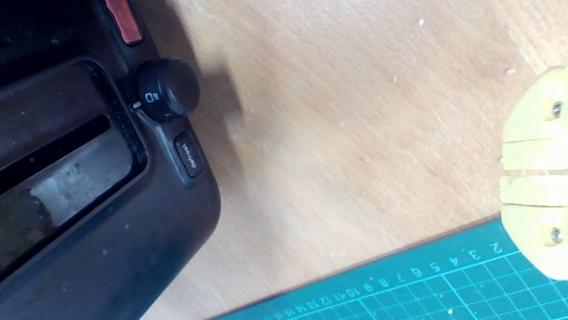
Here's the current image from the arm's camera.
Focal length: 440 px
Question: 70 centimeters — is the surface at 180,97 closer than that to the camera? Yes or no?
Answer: yes

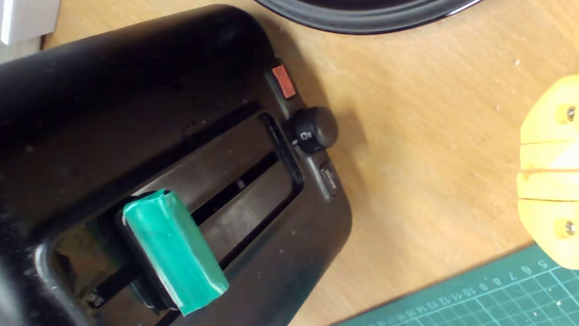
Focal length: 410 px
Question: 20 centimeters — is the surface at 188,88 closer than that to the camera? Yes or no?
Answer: no

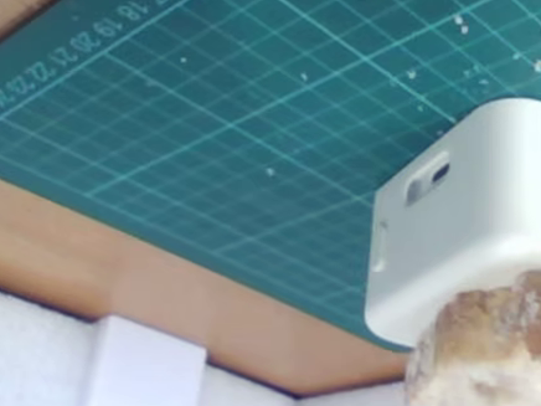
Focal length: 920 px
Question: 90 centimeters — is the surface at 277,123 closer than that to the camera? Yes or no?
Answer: yes

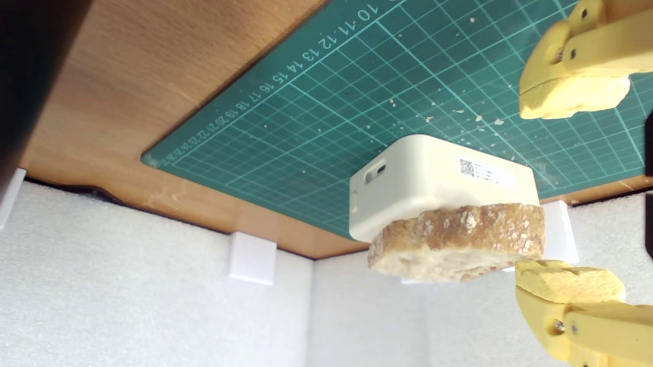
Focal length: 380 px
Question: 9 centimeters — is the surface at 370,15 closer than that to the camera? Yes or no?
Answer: no

